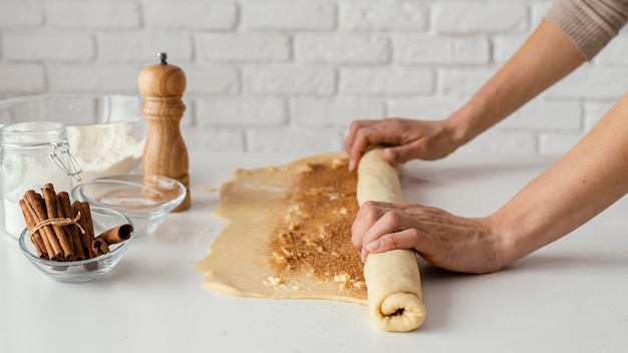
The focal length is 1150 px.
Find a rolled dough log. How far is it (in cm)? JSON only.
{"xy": [388, 265], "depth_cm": 122.4}
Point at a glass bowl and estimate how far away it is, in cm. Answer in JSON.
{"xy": [83, 265], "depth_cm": 127.2}
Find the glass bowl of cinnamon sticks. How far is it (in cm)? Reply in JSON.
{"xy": [77, 243], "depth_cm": 126.2}
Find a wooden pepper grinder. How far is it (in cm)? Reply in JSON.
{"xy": [164, 123], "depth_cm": 149.6}
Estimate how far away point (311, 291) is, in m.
1.256
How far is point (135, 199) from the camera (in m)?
1.477
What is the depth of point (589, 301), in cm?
123.2
